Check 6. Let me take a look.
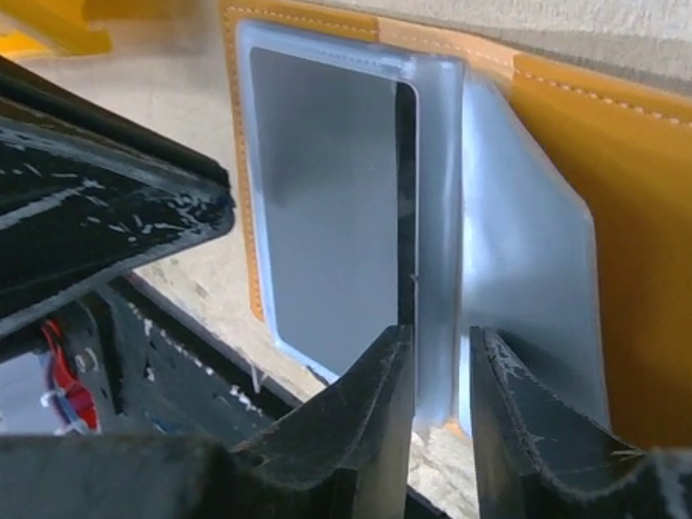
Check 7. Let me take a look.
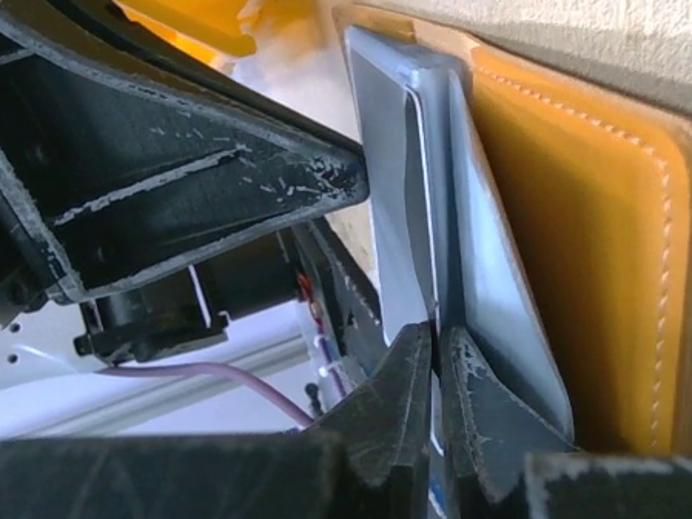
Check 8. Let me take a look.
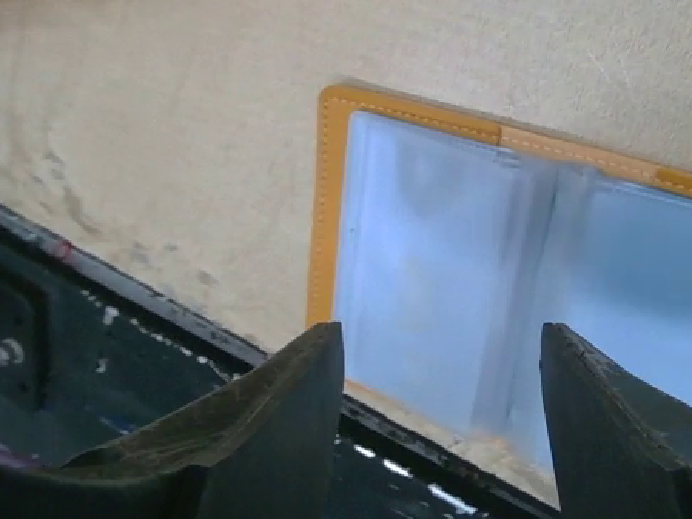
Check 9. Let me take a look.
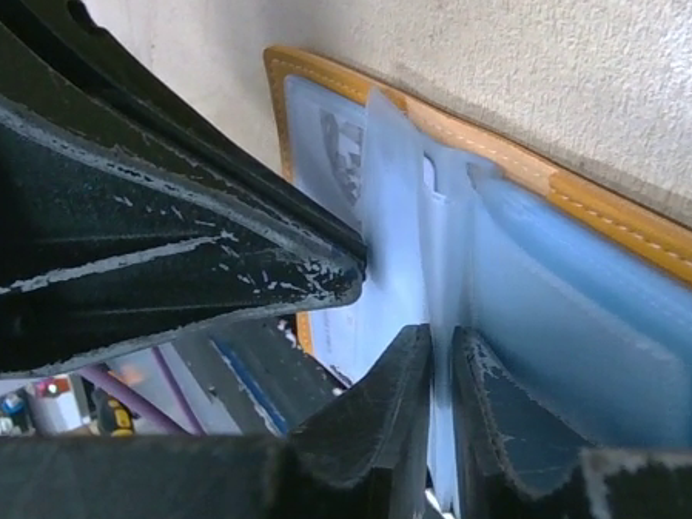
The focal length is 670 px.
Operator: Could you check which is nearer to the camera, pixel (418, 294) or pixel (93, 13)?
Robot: Pixel (418, 294)
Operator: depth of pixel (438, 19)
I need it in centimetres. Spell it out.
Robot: Twelve centimetres
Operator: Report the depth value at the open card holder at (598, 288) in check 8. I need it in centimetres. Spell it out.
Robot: Eighteen centimetres
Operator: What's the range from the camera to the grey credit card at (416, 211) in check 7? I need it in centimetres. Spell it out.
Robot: Fourteen centimetres
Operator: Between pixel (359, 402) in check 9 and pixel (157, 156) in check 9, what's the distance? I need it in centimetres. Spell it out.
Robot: Seven centimetres
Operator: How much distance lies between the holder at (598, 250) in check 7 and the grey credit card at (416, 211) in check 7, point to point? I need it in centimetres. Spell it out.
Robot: Five centimetres
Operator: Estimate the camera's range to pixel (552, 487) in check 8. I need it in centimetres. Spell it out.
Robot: Twenty-two centimetres
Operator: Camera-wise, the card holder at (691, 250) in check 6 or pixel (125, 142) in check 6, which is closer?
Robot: The card holder at (691, 250) in check 6
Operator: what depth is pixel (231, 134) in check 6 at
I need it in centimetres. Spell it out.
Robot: Twenty-two centimetres
